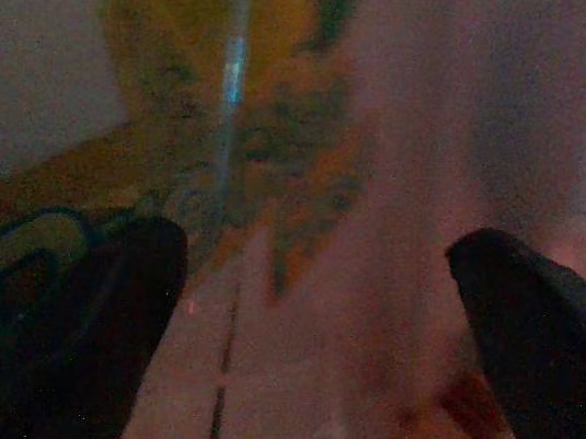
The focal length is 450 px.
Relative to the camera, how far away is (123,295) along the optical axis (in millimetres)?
70

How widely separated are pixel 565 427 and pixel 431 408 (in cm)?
84.3

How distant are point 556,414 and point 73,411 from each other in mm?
71

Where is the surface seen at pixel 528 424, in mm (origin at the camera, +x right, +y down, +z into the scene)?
(39, 34, 75)

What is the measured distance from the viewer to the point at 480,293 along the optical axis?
0.298 ft

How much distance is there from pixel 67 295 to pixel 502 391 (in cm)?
7.8

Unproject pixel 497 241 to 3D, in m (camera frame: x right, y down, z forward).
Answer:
(0.041, 0.004, 0.089)

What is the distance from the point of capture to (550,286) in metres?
0.074

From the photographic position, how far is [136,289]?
0.074 m

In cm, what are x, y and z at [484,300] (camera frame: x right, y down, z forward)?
(3.8, 1.6, 8.9)

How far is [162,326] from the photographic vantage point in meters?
0.086

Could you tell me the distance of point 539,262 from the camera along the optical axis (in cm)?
8.3

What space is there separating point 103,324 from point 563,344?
0.068 meters

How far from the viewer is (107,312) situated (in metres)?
0.066

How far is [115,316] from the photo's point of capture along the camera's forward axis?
0.221 feet

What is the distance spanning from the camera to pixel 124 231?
0.083 metres
